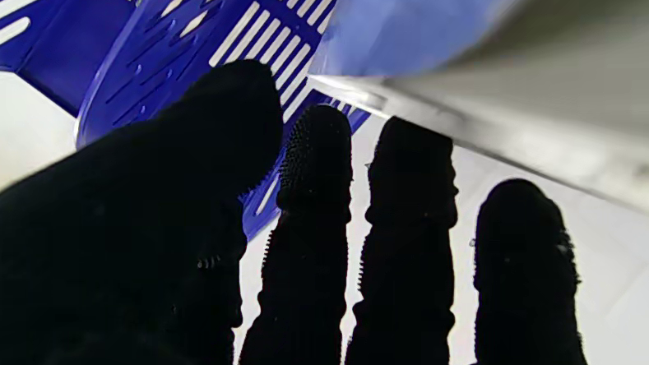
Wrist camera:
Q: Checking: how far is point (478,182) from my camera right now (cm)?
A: 35.9 centimetres
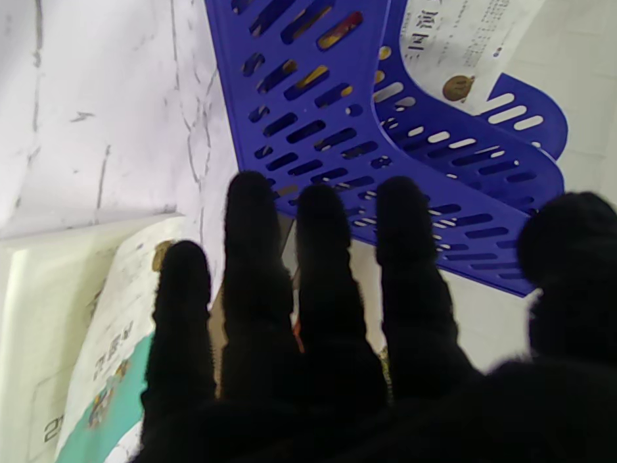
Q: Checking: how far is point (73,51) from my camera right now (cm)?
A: 17.5 centimetres
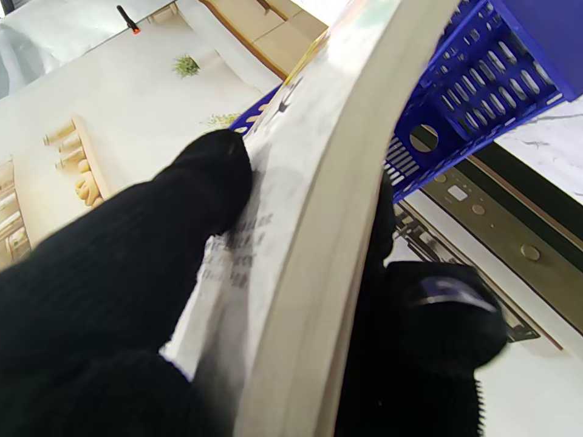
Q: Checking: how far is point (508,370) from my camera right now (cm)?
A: 43.8 centimetres
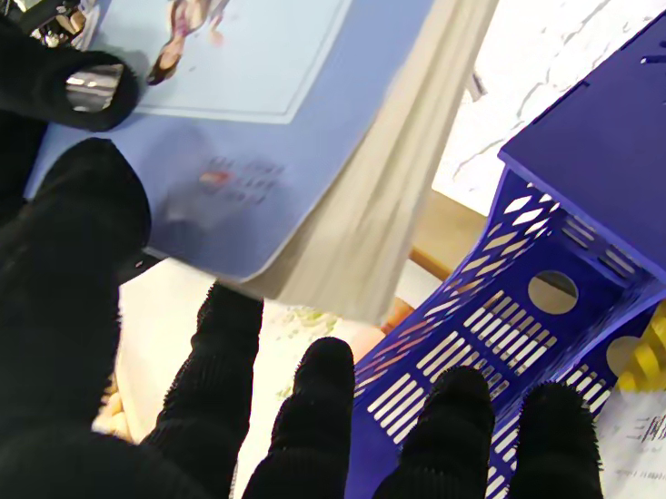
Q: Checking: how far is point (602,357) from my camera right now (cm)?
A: 38.0 centimetres
